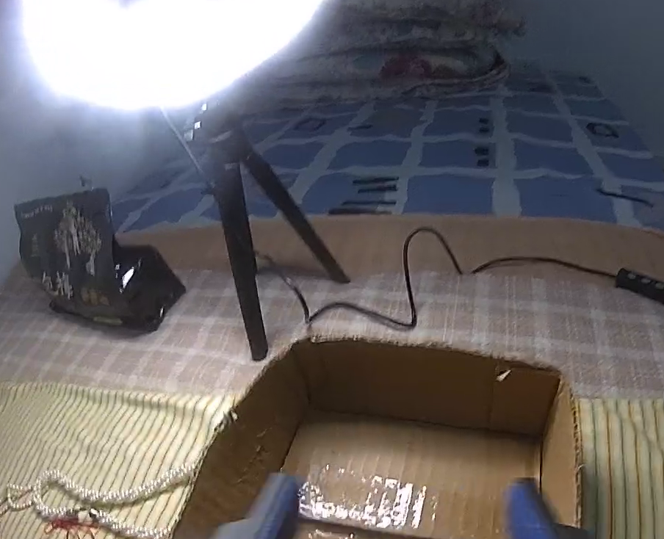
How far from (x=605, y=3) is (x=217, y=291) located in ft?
4.745

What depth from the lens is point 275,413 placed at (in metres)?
0.262

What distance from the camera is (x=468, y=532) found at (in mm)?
201

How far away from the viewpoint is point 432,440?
254 millimetres

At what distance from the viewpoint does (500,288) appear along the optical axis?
37.1 cm

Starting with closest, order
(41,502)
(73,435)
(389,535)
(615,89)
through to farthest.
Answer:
(389,535)
(41,502)
(73,435)
(615,89)

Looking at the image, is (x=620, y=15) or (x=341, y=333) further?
(x=620, y=15)

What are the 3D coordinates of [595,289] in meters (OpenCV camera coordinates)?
(0.228, 0.009, 0.348)

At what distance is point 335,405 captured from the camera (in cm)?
28.5

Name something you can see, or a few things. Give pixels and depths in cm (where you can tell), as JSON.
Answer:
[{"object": "black tripod", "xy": [241, 235], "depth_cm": 35.2}, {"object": "black bag", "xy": [94, 264], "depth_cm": 40.7}, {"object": "open cardboard box", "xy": [564, 440], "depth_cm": 18.8}, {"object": "long pearl necklace", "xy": [101, 499]}]

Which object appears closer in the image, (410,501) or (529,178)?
(410,501)

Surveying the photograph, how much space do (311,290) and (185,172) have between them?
1.895 feet

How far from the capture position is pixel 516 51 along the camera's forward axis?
1.277m

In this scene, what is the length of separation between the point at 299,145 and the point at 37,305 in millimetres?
521

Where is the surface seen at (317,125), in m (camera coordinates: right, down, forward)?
(-0.036, -0.301, 0.914)

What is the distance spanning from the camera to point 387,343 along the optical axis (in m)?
0.248

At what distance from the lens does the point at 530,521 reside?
0.275ft

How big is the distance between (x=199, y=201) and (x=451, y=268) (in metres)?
0.452
